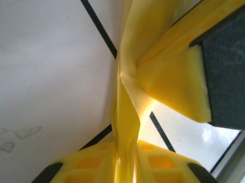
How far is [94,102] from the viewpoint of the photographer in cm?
8.9

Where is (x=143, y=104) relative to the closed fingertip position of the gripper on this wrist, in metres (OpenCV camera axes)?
(0.012, -0.026, 0.003)

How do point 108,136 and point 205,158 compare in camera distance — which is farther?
point 205,158

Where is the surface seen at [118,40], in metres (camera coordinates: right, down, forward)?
(-0.002, -0.032, 0.094)

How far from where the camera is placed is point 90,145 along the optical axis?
0.290 ft

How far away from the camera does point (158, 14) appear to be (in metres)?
0.099

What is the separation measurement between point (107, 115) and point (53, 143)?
3.3 cm

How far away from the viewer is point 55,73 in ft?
0.259

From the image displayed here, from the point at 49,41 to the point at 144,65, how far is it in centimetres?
5.0

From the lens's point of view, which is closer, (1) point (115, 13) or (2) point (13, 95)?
(2) point (13, 95)

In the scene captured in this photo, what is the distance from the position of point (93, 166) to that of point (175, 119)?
7.2 cm

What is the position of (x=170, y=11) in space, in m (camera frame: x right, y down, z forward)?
(0.033, -0.054, 0.100)

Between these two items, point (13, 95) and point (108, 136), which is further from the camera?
point (108, 136)

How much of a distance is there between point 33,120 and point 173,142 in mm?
98

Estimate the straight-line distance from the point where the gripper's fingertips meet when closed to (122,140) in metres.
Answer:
0.007

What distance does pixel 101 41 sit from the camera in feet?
0.292

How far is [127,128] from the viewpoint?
9.1cm

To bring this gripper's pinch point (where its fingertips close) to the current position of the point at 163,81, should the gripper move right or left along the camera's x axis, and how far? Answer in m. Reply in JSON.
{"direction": "right", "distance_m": 0.017}

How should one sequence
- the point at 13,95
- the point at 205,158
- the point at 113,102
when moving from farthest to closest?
the point at 205,158 > the point at 113,102 > the point at 13,95

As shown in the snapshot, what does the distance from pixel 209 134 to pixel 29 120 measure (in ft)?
0.464

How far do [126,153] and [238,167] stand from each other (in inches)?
5.66

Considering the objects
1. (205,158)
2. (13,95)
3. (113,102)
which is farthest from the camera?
(205,158)

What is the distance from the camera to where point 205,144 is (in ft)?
0.440

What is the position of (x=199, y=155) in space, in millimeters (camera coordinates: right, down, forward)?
(68, 56, 131)

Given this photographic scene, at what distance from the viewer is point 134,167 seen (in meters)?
0.086

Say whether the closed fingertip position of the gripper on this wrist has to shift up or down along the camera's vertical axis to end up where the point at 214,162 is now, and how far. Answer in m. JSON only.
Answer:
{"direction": "down", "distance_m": 0.032}

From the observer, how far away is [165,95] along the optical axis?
0.072 m
